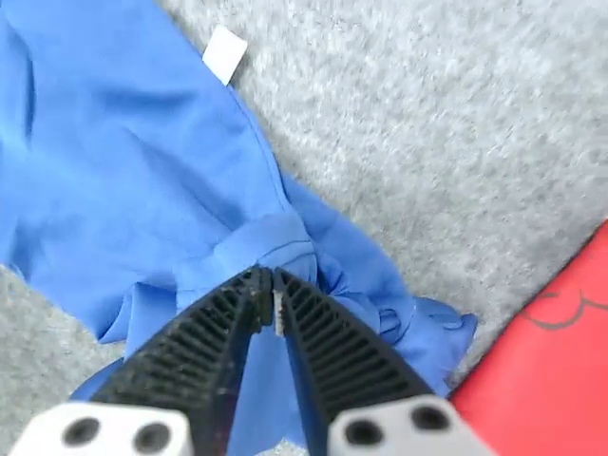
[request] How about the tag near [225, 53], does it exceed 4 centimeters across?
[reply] No
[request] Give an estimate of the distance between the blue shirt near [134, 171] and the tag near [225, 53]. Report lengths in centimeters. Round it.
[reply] Best guess: 6 centimeters.
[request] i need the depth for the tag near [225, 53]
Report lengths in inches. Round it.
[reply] It's roughly 7 inches from the lens.
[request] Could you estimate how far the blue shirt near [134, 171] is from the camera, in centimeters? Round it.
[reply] I'd estimate 19 centimeters.
